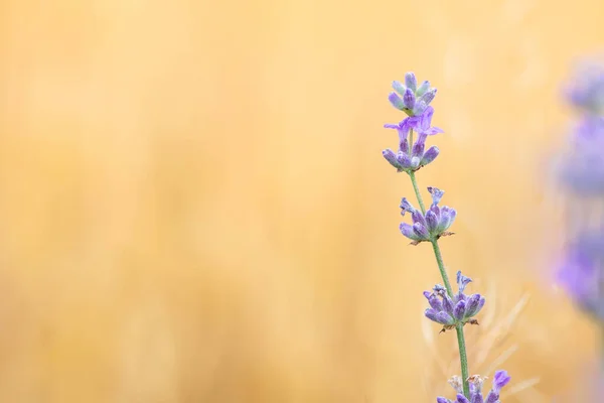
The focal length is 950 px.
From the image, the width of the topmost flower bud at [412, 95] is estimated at 1 centimeter.
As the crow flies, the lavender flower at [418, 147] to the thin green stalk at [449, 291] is 5 centimeters.
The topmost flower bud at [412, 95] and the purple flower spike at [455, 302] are 5 centimeters apart.
